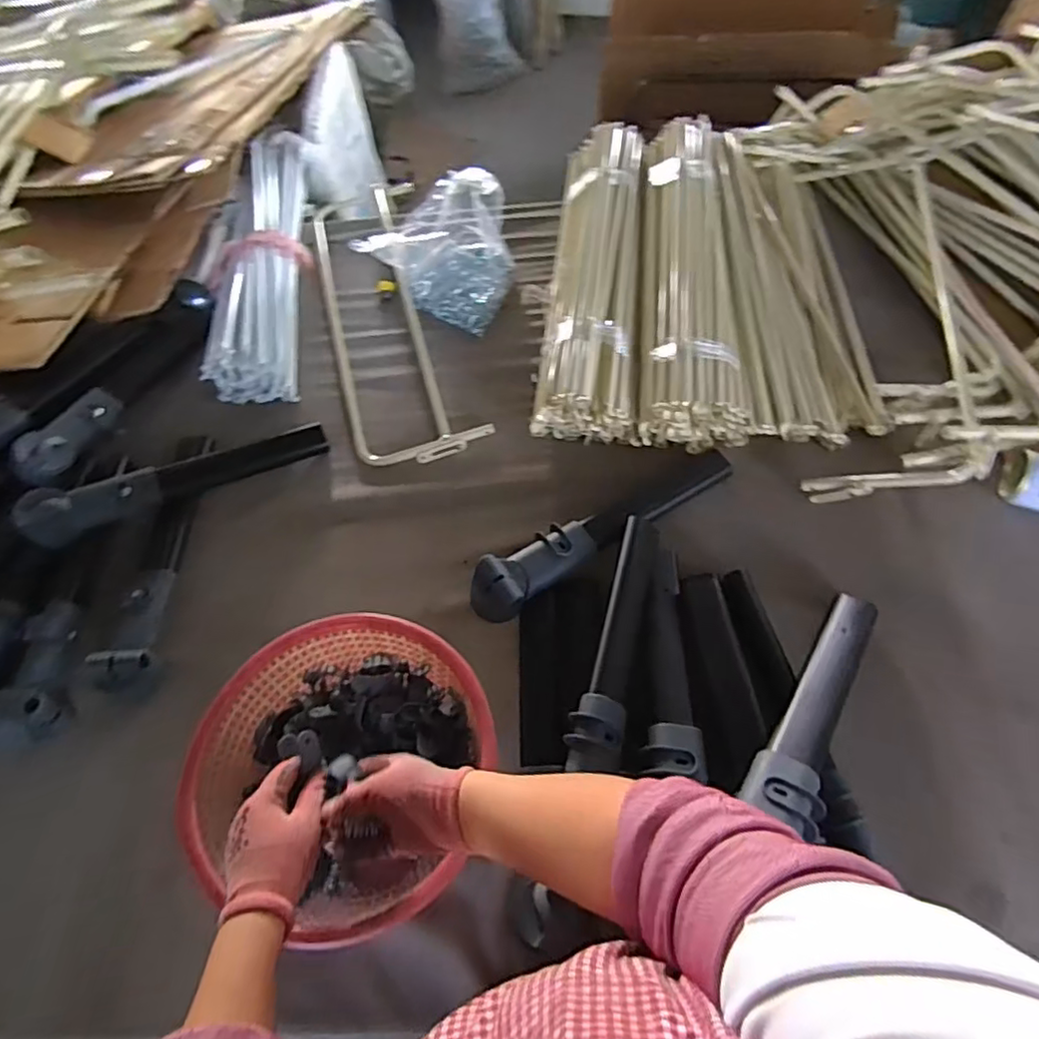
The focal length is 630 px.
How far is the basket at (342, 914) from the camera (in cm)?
66.0
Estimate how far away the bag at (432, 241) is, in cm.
106.9
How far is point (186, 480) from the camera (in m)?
0.846
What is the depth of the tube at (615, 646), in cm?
70.6
